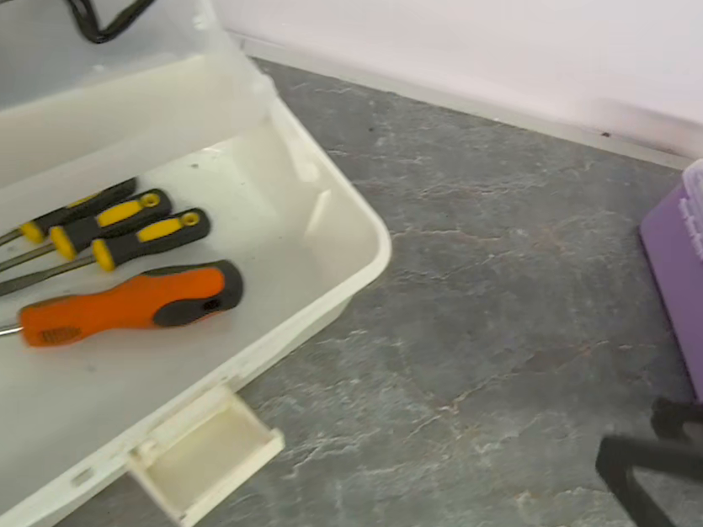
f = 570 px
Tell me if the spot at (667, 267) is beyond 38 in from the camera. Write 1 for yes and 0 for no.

0

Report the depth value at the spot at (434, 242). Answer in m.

0.422 m

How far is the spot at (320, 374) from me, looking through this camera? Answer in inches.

13.8 in

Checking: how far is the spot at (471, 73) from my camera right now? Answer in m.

0.513 m

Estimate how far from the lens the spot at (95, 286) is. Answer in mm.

341 mm

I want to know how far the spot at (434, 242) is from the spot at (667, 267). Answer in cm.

21.8 cm

